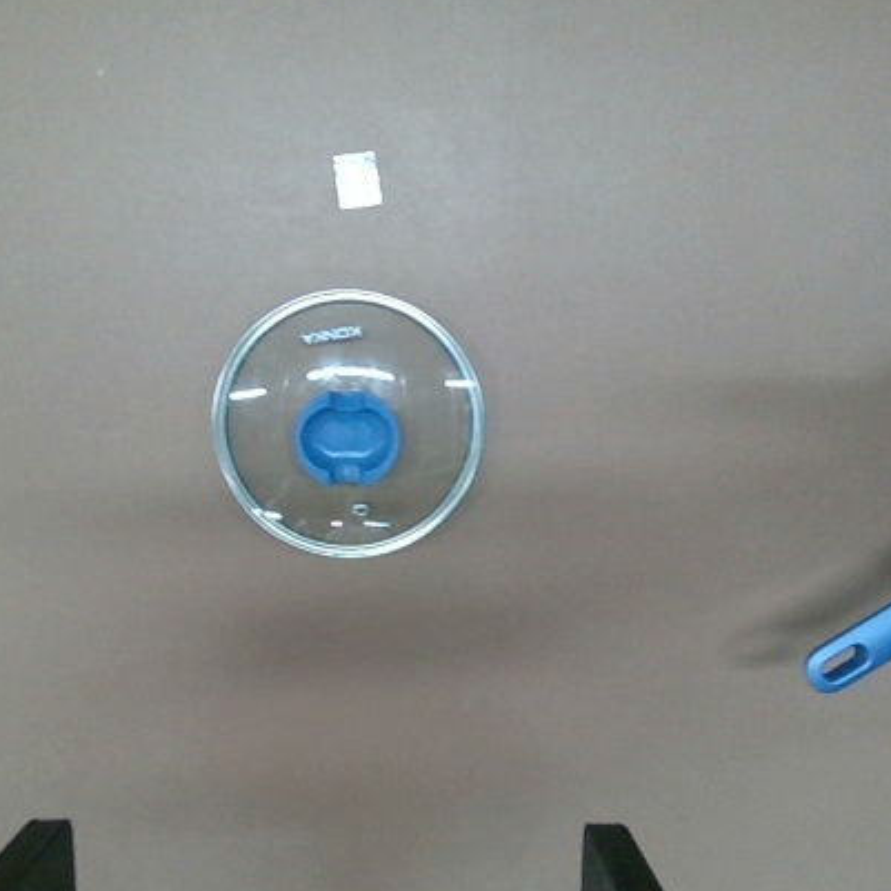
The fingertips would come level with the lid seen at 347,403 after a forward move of 34.3 cm.
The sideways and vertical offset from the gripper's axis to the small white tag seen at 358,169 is 0.7 cm left and 23.7 cm up.
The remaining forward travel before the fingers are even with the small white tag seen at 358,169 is 37.3 cm.
